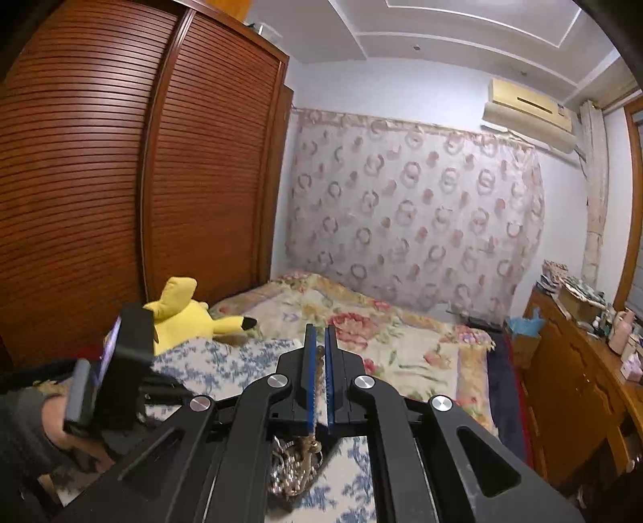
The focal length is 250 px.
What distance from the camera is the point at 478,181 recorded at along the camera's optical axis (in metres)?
1.59

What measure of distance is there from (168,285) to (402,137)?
197.8cm

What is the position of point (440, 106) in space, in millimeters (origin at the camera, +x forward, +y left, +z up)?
(1565, -1015, 1389)

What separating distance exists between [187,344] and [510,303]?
2238 mm

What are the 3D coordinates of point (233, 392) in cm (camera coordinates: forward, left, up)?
(38.7, 15.5, -21.7)

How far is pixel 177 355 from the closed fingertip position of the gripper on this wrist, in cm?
45.9

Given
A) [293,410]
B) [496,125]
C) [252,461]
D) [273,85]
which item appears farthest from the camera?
[496,125]

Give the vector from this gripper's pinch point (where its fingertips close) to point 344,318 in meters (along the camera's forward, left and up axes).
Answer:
(1.138, -0.123, -0.207)

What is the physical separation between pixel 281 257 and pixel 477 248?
73.10 inches

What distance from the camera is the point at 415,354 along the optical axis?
3.360 feet

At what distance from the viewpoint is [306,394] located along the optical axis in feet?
0.25

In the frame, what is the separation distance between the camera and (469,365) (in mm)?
940

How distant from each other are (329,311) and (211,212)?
78.9cm

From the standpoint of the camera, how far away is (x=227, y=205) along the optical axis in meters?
1.13

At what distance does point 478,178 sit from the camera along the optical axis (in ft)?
5.18

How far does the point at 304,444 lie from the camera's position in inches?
11.32

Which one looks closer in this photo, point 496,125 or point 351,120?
point 496,125

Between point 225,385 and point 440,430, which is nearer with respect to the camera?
point 440,430

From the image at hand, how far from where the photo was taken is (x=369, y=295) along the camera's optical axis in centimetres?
221.5

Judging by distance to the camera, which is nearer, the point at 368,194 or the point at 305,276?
the point at 305,276

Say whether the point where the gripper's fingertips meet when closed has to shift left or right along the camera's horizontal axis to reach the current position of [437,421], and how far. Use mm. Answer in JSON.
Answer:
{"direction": "right", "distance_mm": 34}

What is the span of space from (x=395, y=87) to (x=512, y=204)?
1.41m

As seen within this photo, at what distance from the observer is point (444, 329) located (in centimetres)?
123.1

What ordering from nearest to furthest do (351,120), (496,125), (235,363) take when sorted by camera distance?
(235,363) → (496,125) → (351,120)

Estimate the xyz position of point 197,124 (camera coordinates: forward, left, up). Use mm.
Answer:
(800, 504, 603)

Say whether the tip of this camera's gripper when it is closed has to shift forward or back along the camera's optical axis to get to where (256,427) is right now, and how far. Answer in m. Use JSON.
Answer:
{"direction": "back", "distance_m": 0.070}

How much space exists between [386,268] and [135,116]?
2036 millimetres
